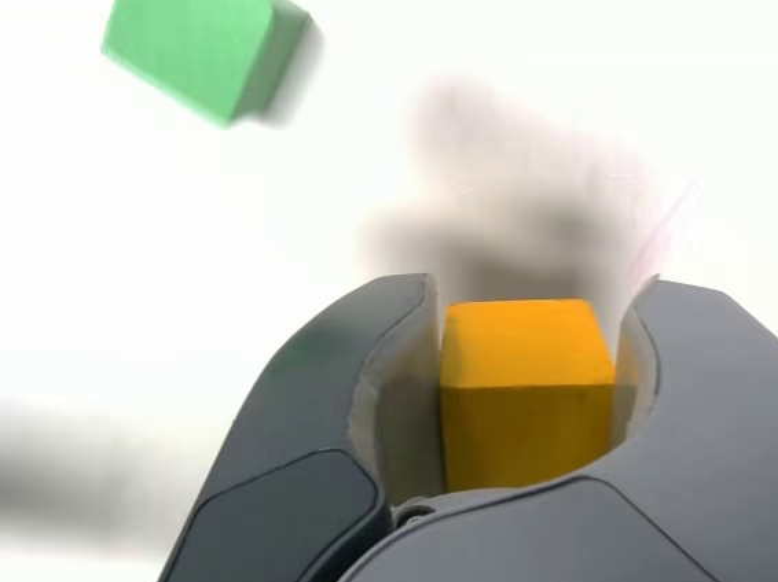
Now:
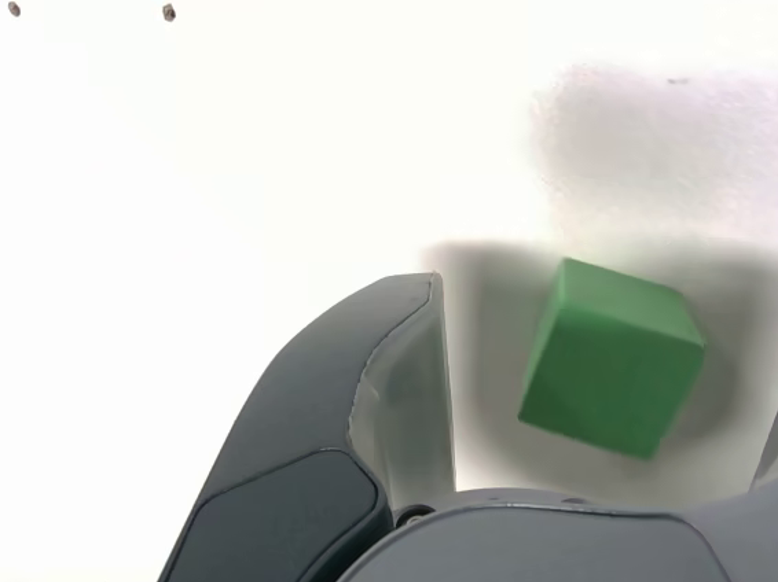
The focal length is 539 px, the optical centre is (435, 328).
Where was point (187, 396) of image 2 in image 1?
out of view
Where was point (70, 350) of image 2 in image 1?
out of view
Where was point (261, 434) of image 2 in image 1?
on the gripper
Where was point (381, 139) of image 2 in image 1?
out of view
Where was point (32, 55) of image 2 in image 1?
out of view
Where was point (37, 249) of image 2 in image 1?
out of view
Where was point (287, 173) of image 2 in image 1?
out of view
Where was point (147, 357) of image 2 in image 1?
out of view
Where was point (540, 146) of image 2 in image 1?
out of view
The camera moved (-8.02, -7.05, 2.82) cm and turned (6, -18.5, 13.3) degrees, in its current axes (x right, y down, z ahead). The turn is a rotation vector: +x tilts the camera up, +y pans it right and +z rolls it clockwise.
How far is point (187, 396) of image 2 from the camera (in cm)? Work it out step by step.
In image 1: out of view, so can't triangulate
Depth by eye ≈ 23.7 cm
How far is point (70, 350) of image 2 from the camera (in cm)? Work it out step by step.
In image 1: out of view, so can't triangulate
Depth by eye ≈ 24.1 cm
